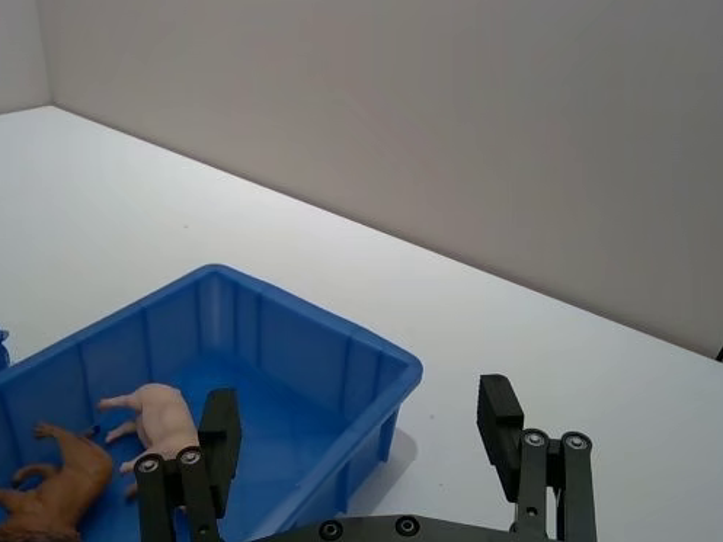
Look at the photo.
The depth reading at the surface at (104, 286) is 19.7 inches.
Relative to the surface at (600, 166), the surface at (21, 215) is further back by 3.5 inches.
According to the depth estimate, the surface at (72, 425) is 13.4 inches from the camera.
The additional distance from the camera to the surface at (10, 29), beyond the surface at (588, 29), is 12.3 inches.
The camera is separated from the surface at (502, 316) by 20.7 inches.
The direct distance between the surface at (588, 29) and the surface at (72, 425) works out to 18.7 inches.
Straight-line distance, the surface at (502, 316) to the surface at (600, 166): 6.1 inches.
